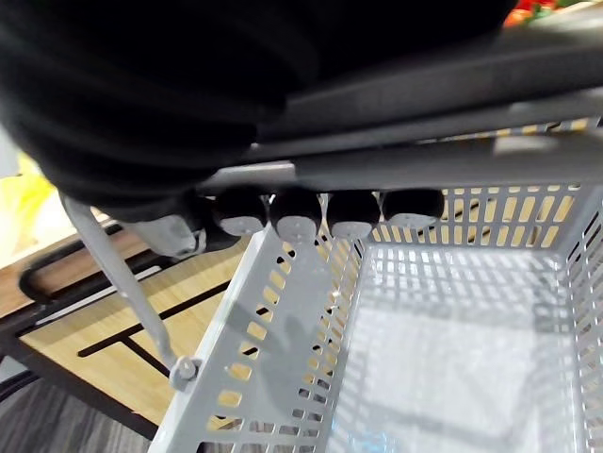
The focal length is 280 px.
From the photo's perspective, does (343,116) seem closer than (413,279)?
Yes

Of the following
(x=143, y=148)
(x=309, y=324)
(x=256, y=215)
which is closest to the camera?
(x=143, y=148)

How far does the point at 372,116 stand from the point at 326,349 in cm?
26.4

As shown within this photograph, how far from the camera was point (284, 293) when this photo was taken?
0.739 ft

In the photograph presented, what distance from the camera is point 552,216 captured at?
26.5 centimetres

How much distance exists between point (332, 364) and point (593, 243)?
0.831ft

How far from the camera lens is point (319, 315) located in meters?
0.271

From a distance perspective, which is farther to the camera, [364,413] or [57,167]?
[364,413]

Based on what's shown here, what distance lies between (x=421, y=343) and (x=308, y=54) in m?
0.313

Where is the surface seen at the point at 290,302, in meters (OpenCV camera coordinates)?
(-0.003, 0.053, 0.232)

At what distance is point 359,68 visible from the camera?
0.182 ft

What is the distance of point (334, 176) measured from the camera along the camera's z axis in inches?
2.83

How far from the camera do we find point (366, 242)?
1.218 ft

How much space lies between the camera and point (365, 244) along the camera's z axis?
371 mm

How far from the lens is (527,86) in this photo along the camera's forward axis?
0.161 feet

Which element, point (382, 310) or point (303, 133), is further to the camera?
point (382, 310)

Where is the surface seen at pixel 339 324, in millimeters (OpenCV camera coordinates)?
(53, 100, 328)

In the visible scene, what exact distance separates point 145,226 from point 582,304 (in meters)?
0.354

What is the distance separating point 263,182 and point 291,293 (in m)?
0.164

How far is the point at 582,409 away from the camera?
0.227m

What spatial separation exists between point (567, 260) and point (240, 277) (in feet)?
1.064

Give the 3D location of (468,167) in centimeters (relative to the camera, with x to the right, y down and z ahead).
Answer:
(3.6, -1.5, 5.9)

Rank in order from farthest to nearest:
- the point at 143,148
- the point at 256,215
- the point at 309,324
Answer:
the point at 309,324, the point at 256,215, the point at 143,148
